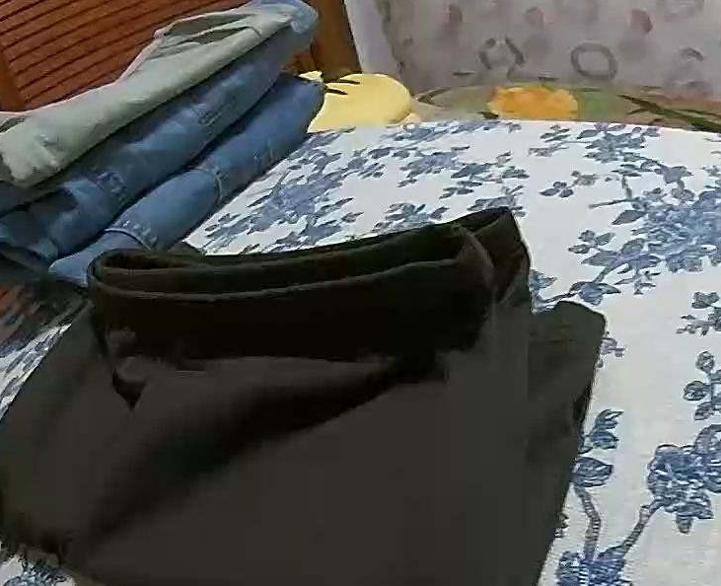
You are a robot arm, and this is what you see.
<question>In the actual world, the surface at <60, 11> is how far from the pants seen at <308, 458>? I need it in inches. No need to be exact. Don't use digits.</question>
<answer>Forty inches.</answer>
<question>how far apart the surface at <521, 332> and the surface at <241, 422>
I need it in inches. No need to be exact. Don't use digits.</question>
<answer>Four inches.</answer>
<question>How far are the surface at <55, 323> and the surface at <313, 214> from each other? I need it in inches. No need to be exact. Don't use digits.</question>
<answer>Seven inches.</answer>
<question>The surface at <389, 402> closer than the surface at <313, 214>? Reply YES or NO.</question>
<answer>YES.</answer>
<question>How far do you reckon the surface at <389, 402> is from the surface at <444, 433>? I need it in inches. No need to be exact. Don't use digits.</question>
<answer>One inch.</answer>
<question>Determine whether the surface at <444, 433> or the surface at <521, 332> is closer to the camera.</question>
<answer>The surface at <444, 433>.</answer>
